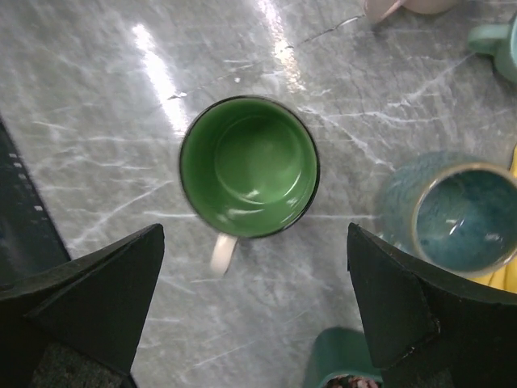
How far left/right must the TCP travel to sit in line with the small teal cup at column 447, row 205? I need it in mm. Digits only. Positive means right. 189
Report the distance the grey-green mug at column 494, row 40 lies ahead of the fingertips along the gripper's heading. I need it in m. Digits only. 0.184
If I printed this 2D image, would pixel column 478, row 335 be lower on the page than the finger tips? yes
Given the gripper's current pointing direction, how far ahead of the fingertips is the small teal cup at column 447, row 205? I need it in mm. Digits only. 113
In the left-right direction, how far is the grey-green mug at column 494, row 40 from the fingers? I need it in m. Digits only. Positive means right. 0.195
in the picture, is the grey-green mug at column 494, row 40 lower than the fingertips no
